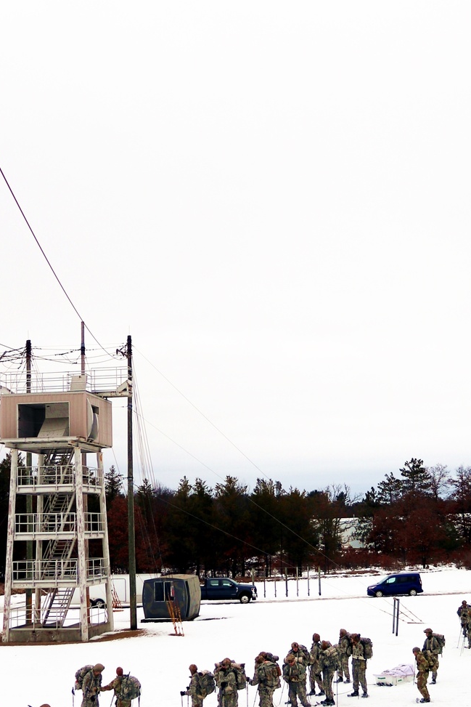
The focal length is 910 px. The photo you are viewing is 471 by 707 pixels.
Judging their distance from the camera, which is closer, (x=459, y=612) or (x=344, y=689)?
(x=344, y=689)

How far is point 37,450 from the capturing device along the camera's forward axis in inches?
1544

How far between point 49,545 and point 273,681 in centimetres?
2321

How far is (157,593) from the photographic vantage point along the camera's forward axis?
41.7m

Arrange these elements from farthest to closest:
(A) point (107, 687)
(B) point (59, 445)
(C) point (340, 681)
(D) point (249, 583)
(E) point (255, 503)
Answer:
(E) point (255, 503)
(D) point (249, 583)
(B) point (59, 445)
(C) point (340, 681)
(A) point (107, 687)

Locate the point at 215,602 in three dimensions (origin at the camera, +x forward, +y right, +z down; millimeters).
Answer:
(51612, -1125, 13933)

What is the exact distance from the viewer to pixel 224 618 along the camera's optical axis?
137 feet

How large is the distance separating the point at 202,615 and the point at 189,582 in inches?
124

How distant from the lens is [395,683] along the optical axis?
24.3m

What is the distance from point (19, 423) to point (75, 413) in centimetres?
247

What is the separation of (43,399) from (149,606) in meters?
10.9

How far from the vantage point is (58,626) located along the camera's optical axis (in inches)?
1476

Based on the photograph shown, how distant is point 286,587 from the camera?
56739mm

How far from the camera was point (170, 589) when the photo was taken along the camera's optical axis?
41.6m

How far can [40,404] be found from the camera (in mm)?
38806

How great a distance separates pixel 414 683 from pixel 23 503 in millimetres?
51369

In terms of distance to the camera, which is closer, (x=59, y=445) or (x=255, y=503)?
(x=59, y=445)

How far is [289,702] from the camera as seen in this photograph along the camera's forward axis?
2137cm

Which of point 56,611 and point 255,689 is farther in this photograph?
point 56,611

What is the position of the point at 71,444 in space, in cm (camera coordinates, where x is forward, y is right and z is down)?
(3765, -681, 377)

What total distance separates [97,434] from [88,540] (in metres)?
4.61

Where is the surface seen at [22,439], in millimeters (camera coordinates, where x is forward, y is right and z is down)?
(37887, -8932, 3629)

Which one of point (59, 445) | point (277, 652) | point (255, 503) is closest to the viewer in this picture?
point (277, 652)
